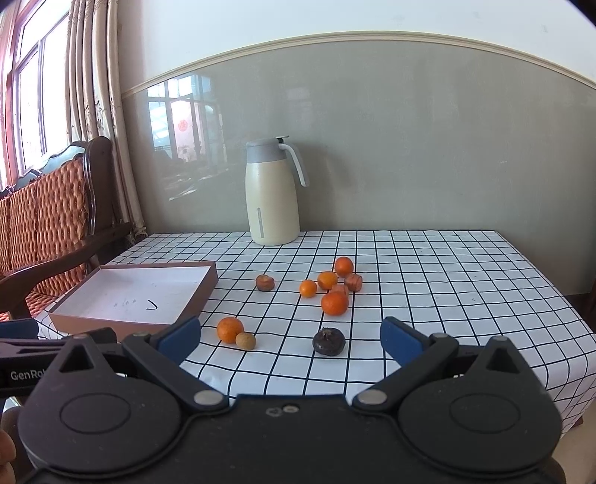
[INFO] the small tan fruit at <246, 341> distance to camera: 36.8 centimetres
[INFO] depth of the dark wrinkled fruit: 34.5 centimetres
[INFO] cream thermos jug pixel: <272, 194>
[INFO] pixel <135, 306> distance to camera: 49.0 centimetres
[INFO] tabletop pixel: <447, 268>
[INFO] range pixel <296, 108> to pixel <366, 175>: 27.0 centimetres
